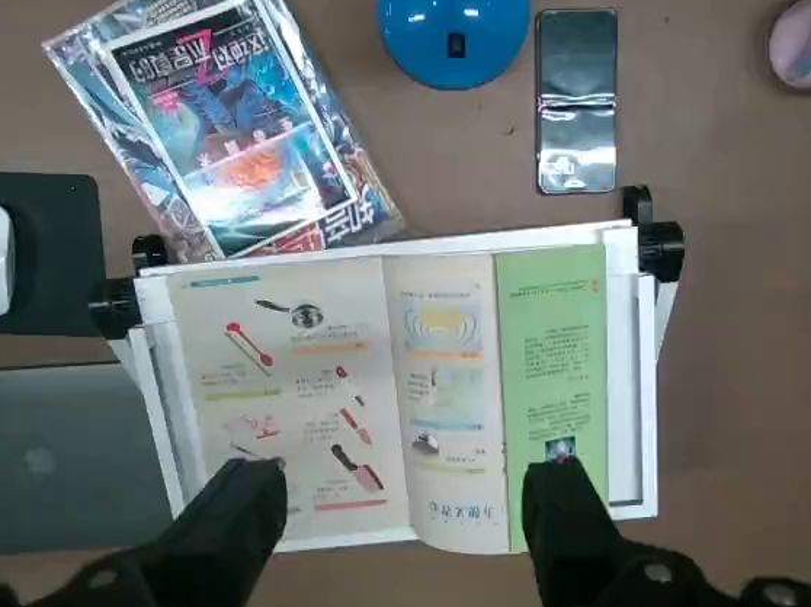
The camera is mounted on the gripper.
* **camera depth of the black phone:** 52.8 cm
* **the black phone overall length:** 16.6 cm
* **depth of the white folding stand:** 46.6 cm
